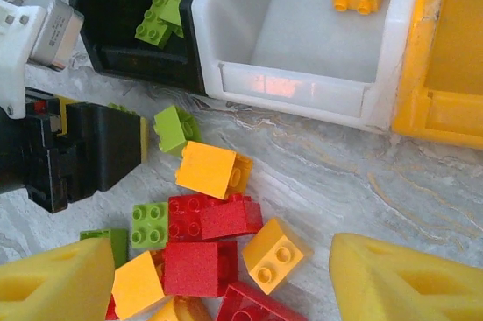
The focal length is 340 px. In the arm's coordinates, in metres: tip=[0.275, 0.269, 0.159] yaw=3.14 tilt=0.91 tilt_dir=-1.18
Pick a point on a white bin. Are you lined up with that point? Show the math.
White bin: pixel (287, 83)
Where the gripper would land if it went straight down: (323, 252)
Gap right in the image ≈ 0.001 m
Gap up in the image ≈ 0.096 m
Image right, in the arm's axes = (cos(yaw), sin(yaw)) = (cos(3.14), sin(3.14)) = (-1.000, 0.002)
Image up, in the arm's axes = (-sin(yaw), cos(yaw)) = (-0.002, -1.000)
Move = gap right × image right + gap up × image up = 0.001 × (-1.000, 0.002) + 0.096 × (-0.002, -1.000) = (-0.001, -0.096) m
New position = tip + move = (0.275, 0.269) + (-0.001, -0.096) = (0.274, 0.173) m
Length of the move = √((-0.001)² + (-0.096)²) = 0.096 m
Lined up (within 0.02 m)? 0.096 ≥ 0.02, so no
